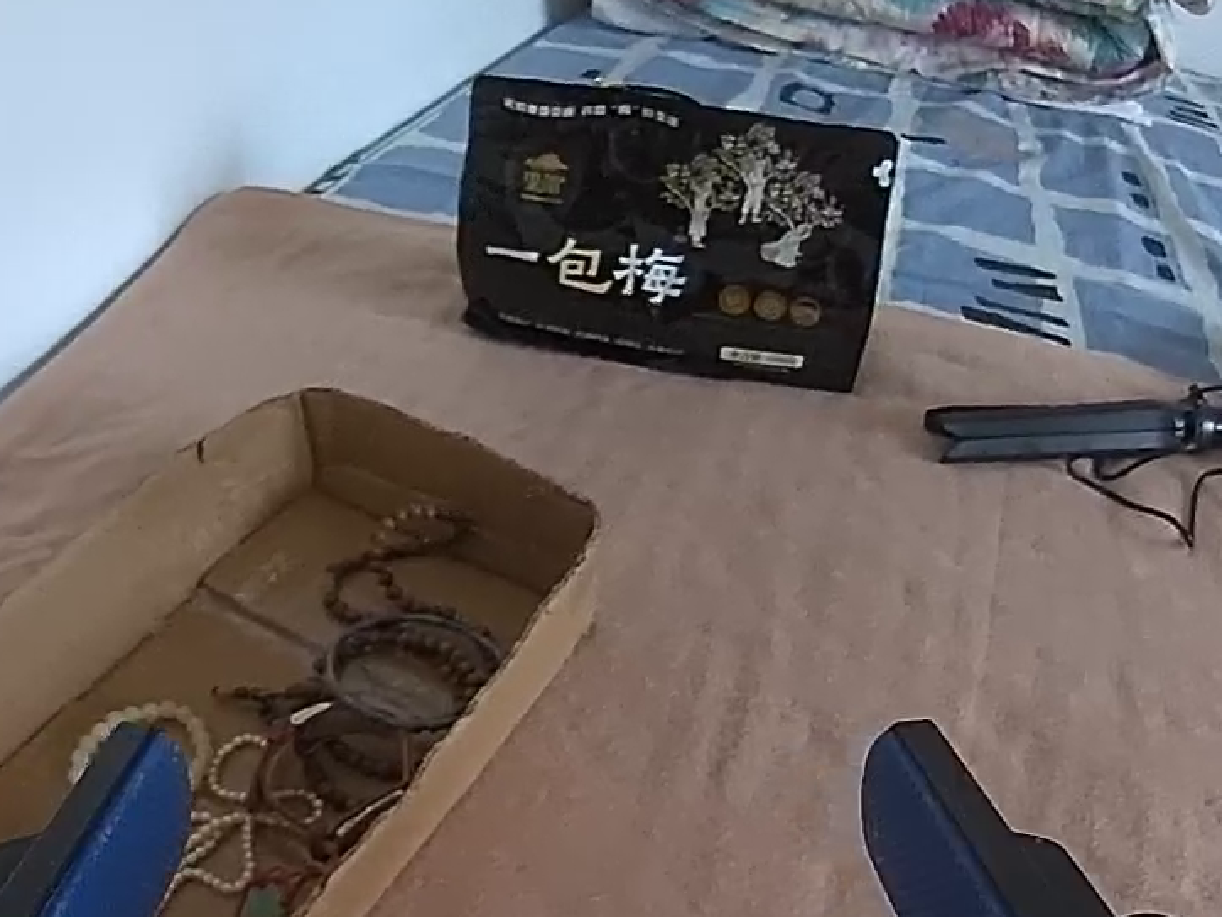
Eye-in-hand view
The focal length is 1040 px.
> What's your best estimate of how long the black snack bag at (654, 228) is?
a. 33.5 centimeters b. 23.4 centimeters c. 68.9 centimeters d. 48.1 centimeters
b
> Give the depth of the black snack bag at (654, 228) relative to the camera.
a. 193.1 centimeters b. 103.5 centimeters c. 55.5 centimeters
c
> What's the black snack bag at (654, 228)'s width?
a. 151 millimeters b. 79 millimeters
a
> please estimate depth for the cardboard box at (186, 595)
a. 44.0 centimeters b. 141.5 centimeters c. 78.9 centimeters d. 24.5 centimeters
a
